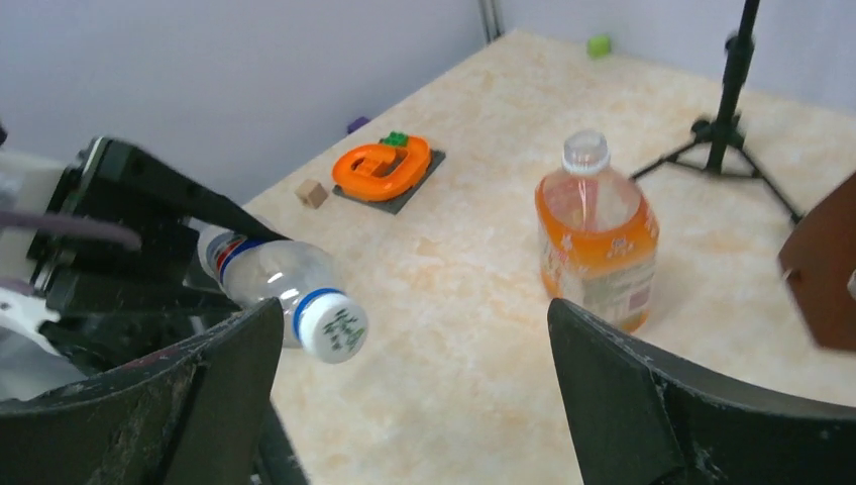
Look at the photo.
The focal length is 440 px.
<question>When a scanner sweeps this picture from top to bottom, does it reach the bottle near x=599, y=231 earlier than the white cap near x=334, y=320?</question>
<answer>Yes.</answer>
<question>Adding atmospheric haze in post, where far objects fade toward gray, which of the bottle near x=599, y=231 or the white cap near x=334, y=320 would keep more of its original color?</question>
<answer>The white cap.</answer>
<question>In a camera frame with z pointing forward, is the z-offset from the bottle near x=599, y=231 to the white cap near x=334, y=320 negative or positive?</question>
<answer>Negative.</answer>
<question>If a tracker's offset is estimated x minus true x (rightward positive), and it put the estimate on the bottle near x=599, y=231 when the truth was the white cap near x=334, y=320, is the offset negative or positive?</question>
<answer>Positive.</answer>
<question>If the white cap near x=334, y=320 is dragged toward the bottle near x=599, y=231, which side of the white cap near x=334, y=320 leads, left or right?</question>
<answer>Right.</answer>
